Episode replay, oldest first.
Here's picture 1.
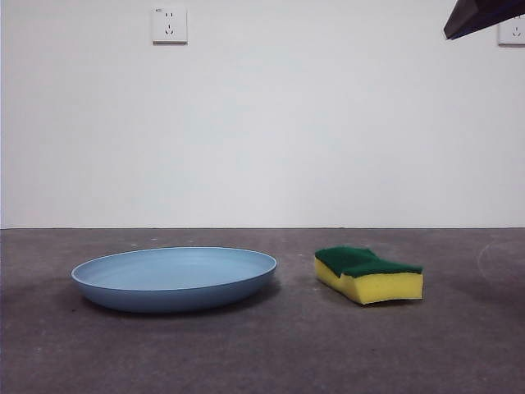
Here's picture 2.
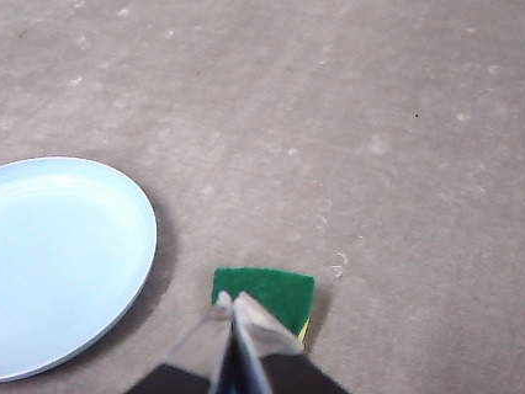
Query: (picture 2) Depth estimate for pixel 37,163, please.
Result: 462 millimeters.
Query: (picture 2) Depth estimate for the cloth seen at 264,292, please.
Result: 357 millimeters.
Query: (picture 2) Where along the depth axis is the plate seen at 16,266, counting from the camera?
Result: 410 millimeters.
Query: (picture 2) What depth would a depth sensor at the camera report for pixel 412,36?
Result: 620 millimeters.
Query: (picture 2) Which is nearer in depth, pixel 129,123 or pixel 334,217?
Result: Pixel 334,217.
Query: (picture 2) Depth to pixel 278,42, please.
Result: 622 millimeters.
